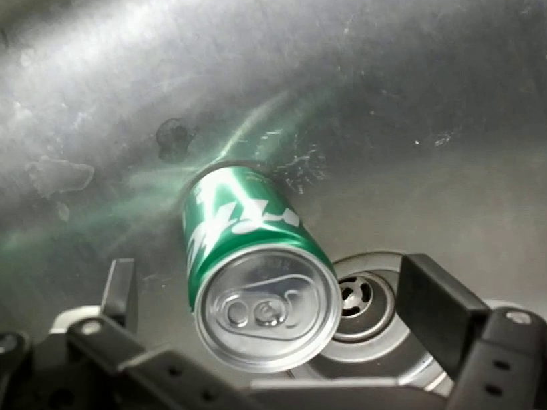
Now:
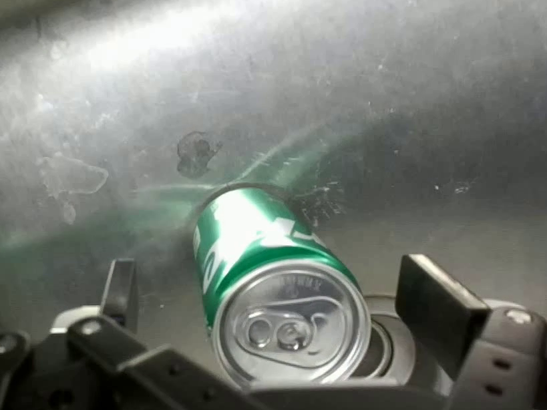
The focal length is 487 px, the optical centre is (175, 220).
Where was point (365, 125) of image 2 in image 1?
[338, 90]
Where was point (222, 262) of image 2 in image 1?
[200, 248]
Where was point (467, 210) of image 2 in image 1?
[450, 161]
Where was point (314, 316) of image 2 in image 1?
[287, 293]
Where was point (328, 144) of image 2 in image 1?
[303, 114]
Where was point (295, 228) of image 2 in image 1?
[267, 210]
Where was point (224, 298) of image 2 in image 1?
[202, 284]
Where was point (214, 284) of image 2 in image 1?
[194, 270]
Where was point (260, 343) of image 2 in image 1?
[240, 323]
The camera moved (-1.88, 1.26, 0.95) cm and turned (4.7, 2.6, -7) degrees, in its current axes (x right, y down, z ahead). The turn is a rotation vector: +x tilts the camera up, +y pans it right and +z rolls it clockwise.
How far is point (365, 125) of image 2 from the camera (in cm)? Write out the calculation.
In image 1: (338, 90)
Lens distortion: small
With the camera's turn undone = (338, 90) rotated by (-4.7, -2.6, 7) degrees = (323, 152)
Disparity in x = 323 - 365 = -42 px
Pixels from centre = 323 - 175 = 148 px
Depth = (focal length × move right - pixels from centre × move ahead) / disparity = (487 × (-1.88) - 148 × 0.95) / (-42) = (-915.56 - 140.6) / (-42) = -1056.16 / (-42) = 25.1 cm
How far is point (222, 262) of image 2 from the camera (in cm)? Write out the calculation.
In image 1: (200, 248)
Lens distortion: small
With the camera's turn undone = (200, 248) rotated by (-4.7, -2.6, 7) degrees = (172, 290)
Disparity in x = 172 - 222 = -50 px
Pixels from centre = 172 - 175 = -3 px
Depth = (focal length × move right - pixels from centre × move ahead) / disparity = (487 × (-1.88) - (-3) × 0.95) / (-50) = (-915.56 - (-2.85)) / (-50) = -912.71 / (-50) = 18.3 cm
